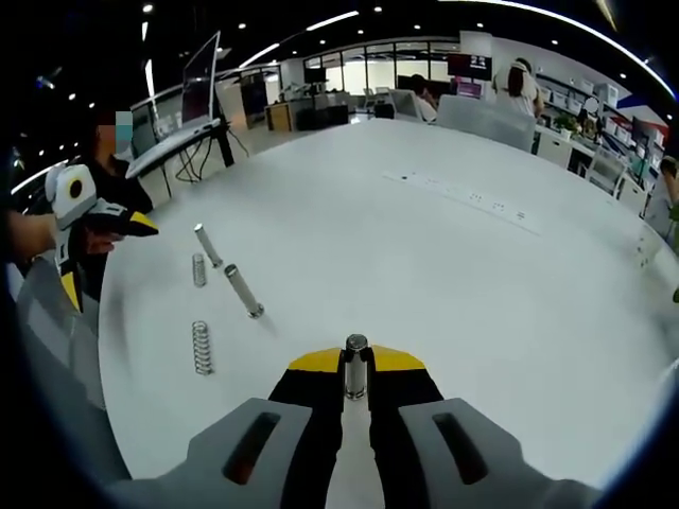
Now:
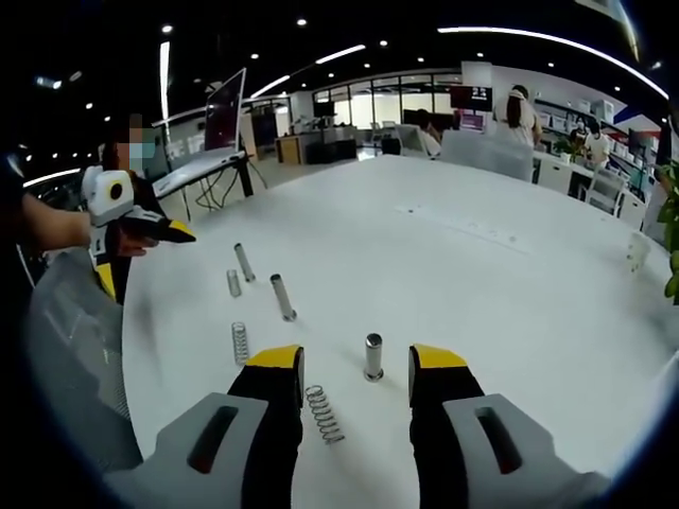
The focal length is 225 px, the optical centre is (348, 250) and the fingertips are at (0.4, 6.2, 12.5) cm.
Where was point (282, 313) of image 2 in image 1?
[248, 309]
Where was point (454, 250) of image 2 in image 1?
[454, 227]
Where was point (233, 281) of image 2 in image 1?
[199, 268]
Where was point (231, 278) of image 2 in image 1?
[197, 264]
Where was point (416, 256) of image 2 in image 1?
[410, 233]
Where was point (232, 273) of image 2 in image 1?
[199, 257]
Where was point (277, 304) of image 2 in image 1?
[240, 300]
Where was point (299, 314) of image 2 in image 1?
[266, 309]
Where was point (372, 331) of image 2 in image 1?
[355, 331]
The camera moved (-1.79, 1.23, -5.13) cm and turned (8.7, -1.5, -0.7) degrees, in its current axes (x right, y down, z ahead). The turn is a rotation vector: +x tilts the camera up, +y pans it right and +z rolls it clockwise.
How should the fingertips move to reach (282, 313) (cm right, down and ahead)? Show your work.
In image 1: (248, 309)
Lens distortion: too large to triangulate
Estimated depth ≈ 23.8 cm
Right of the camera ≈ -7.4 cm
Down from the camera ≈ 7.0 cm
From the fingertips = (right, down, depth) − fingertips = (-7.4, 7.0, 23.8) − (0.4, 6.2, 12.5) = (-7.8, 0.8, 11.3) cm
Would the fingertips close on that exact spot? no
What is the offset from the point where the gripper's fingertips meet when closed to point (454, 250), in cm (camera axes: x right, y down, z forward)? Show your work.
In image 1: (454, 227)
Lens distortion: too large to triangulate
Estimated depth ≈ 32.7 cm
Right of the camera ≈ 16.7 cm
Down from the camera ≈ 0.0 cm
From the fingertips = (right, down, depth) − fingertips = (16.7, 0.0, 32.7) − (0.4, 6.2, 12.5) = (16.3, -6.2, 20.2) cm
Would the fingertips close on that exact spot? no
